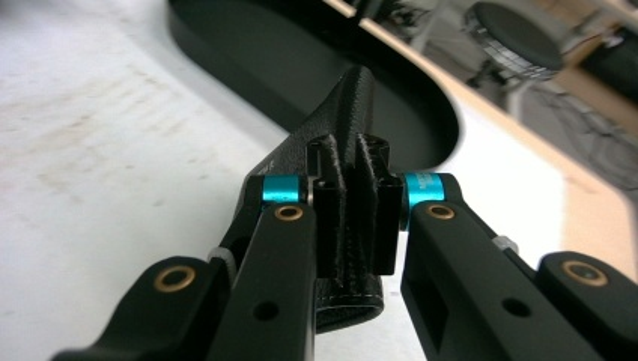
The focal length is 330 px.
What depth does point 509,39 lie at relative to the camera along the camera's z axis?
2.825 ft

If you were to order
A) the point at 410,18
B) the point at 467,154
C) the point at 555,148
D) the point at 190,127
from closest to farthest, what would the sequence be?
the point at 190,127
the point at 467,154
the point at 555,148
the point at 410,18

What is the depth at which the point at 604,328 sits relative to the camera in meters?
0.050

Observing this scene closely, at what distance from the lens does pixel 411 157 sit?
295mm

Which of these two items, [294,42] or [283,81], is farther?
[294,42]

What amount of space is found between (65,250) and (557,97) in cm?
243.6

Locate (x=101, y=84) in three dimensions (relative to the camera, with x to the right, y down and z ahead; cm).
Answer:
(-15.4, -6.8, 23.1)

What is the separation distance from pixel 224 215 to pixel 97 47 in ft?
0.560

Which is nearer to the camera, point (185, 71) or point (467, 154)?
point (185, 71)

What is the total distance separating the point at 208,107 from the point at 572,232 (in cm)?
37.4

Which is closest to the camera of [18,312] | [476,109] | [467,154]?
[18,312]

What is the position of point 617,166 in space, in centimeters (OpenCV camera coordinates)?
(158.9, -7.3, 172.5)

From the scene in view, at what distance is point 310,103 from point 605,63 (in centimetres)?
239.6

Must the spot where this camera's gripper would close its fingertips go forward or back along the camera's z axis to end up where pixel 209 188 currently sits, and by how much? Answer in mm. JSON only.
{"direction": "forward", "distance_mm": 102}

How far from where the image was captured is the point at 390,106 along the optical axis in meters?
0.328

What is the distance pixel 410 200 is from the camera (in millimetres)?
88

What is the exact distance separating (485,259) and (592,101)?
2605mm

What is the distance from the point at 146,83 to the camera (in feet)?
0.802

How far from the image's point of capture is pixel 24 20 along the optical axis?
0.241 metres

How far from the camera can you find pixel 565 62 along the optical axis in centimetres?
89.7

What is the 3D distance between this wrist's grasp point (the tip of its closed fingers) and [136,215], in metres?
0.139

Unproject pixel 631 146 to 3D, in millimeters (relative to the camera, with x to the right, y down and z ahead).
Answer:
(1826, -195, 1900)

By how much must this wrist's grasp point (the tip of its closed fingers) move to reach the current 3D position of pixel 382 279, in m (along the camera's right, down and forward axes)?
(0.034, 0.060, 0.107)

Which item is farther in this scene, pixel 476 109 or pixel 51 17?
pixel 476 109

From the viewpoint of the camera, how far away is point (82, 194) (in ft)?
0.610

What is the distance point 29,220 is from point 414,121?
30.4cm

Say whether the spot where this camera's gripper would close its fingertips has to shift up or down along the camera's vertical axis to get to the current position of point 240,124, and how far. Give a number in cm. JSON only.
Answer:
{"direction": "up", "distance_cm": 5.0}
